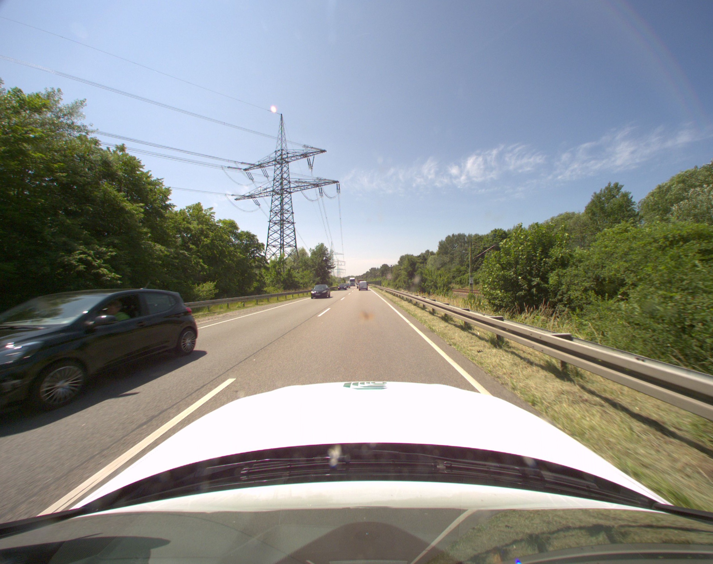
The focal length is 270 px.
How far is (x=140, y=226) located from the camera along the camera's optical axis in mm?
16442

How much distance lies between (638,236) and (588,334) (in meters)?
4.15

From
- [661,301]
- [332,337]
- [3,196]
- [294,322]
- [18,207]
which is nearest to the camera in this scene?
[661,301]

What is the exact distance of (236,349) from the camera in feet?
20.4

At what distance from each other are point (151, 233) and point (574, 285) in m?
24.3

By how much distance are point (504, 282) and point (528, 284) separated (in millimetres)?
1045

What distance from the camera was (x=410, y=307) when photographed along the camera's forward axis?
14525 mm

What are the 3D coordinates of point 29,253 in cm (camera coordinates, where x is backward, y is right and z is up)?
(-1097, -1366, 109)

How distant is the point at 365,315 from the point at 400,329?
11.8ft

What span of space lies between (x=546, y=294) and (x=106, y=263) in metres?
20.3

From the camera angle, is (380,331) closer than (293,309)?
Yes

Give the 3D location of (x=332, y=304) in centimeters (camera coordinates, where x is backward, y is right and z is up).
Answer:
(-1853, -202, -168)

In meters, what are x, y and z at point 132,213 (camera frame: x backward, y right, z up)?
(-17.32, -14.84, 4.27)

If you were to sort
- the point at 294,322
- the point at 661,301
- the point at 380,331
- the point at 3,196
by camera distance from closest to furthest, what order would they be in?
the point at 661,301 < the point at 380,331 < the point at 294,322 < the point at 3,196

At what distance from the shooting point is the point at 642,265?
21.3ft

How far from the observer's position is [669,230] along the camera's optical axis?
743 centimetres

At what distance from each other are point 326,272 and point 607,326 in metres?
59.1

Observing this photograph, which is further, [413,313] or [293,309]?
[293,309]

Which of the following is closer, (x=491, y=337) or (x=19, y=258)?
(x=491, y=337)

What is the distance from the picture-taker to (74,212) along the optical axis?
50.0 feet

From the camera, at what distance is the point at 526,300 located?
11.3 meters

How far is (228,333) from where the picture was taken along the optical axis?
8.33 meters

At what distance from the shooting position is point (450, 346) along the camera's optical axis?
6129 mm
